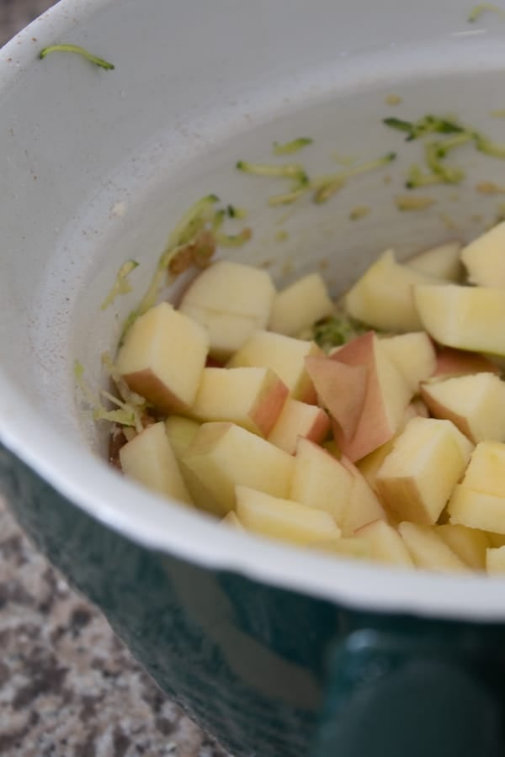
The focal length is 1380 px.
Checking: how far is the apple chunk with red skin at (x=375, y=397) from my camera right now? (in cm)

31.6

